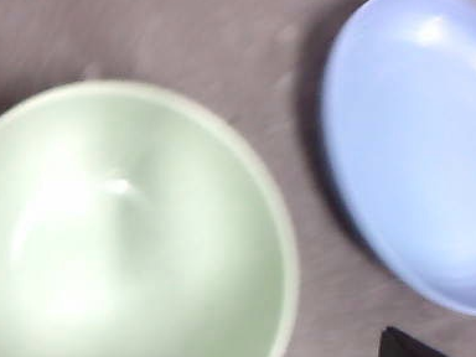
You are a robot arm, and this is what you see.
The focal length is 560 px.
If the bowl at pixel <109, 273> were shoved to the right across the picture, would it head toward the middle or the edge?
the middle
One statement says the bowl at pixel <109, 273> is right of the image centre; another says it is left. Which should be rejected, the first or the second?
the first
